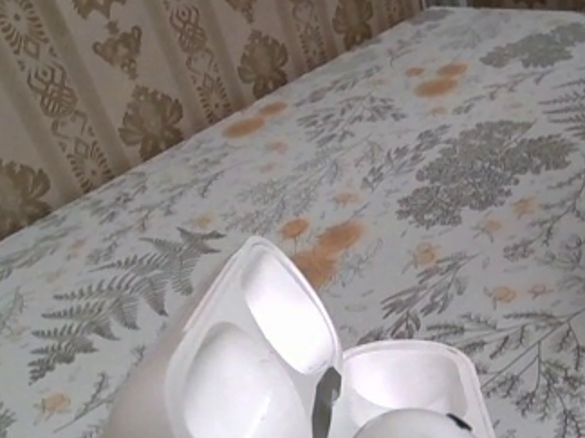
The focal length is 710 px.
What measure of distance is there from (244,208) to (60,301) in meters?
0.140

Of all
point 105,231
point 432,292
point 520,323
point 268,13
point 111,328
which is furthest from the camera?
point 268,13

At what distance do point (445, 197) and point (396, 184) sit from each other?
45 mm

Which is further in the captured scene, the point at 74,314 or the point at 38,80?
the point at 38,80

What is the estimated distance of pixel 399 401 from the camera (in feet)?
0.328

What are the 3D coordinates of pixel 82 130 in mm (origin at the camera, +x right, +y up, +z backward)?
(-175, 74, -637)

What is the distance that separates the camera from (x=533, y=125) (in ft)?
1.728

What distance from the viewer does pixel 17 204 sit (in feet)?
2.011

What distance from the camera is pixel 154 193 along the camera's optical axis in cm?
59.8

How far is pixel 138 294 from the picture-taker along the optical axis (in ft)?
1.538

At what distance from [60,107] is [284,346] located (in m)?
0.573

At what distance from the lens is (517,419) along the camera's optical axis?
0.956ft

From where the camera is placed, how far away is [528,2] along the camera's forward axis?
824 millimetres

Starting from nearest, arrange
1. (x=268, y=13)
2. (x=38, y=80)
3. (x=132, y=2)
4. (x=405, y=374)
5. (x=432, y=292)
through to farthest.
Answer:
(x=405, y=374) → (x=432, y=292) → (x=38, y=80) → (x=132, y=2) → (x=268, y=13)

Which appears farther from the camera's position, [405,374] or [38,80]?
[38,80]

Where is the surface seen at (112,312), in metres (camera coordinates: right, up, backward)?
(-0.111, -0.060, -0.460)

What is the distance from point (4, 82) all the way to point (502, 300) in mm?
428

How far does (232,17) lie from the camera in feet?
2.346

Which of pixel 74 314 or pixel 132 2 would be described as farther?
pixel 132 2

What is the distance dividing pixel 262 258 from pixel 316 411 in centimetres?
2.5

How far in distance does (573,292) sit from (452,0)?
2.035 ft

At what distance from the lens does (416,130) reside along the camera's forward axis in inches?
22.53

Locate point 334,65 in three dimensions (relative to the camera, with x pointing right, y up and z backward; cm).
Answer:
(4.8, 16.3, -76.3)
